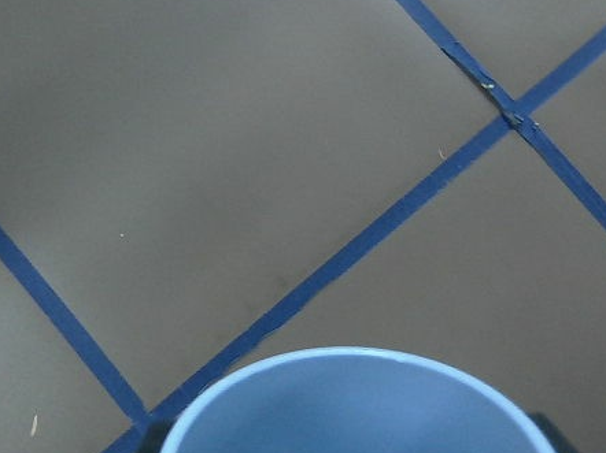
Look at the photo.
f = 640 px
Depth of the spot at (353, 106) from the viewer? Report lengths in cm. 32.6
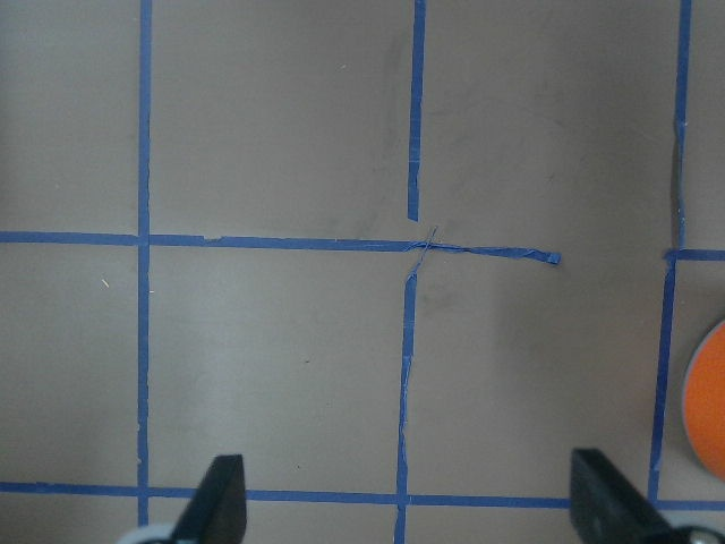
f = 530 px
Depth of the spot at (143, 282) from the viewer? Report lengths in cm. 48.2
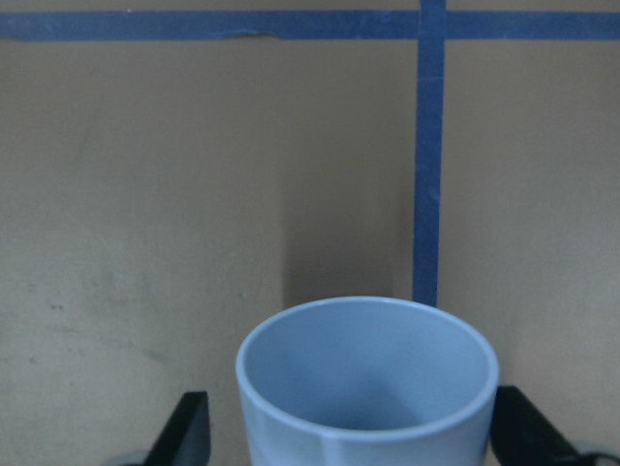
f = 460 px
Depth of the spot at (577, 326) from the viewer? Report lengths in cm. 18.6
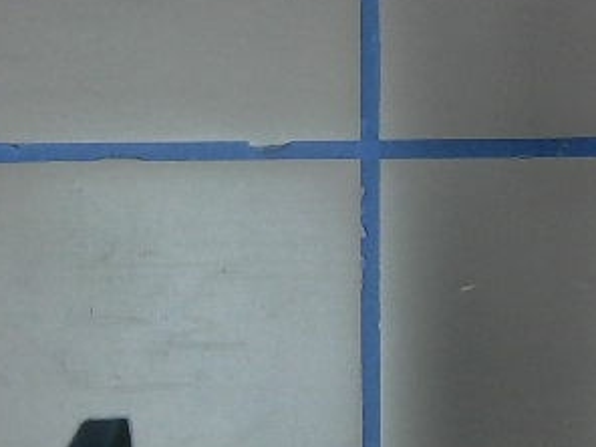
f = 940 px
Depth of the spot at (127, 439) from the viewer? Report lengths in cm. 14.3
